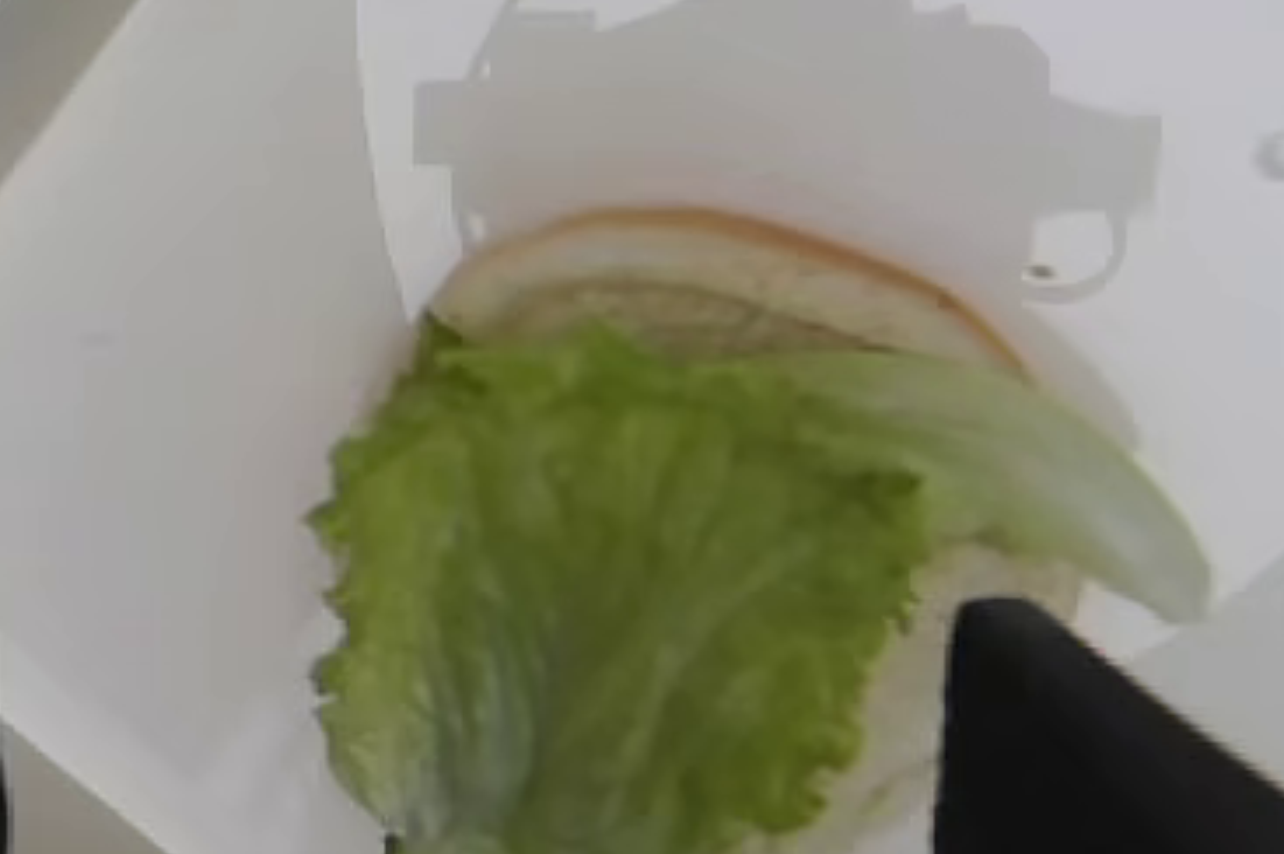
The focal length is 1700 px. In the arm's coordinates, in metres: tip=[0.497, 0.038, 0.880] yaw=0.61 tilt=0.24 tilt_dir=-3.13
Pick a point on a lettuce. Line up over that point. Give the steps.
Lettuce: pixel (617, 642)
Spot straight below the gripper: (581, 430)
Offset right in the picture ≈ 0.005 m
Offset up in the picture ≈ -0.023 m
Picture right, in the arm's axes = (cos(yaw), sin(yaw)) = (cos(0.61), sin(0.61)) = (0.820, 0.573)
Picture up, in the arm's axes = (-sin(yaw), cos(yaw)) = (-0.573, 0.820)
Move = offset right × picture right + offset up × picture up = 0.005 × (0.820, 0.573) + (-0.023) × (-0.573, 0.820) = (0.017, -0.016) m
New position = tip + move = (0.497, 0.038) + (0.017, -0.016) = (0.514, 0.022) m
Distance to move = √(0.017² + (-0.016)²) = 0.023 m
Lined up before moving (within 0.02 m)? 0.023 ≥ 0.02, so no
